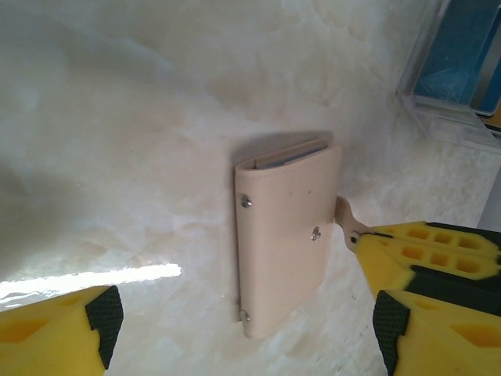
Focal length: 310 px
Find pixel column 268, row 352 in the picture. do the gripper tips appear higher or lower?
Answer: higher
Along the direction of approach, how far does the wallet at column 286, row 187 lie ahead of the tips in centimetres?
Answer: 7.1 centimetres
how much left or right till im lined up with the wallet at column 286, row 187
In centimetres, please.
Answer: right 1.9 centimetres
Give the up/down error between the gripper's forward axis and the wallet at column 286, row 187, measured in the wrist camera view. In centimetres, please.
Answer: up 0.5 centimetres
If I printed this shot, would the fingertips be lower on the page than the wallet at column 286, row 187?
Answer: yes
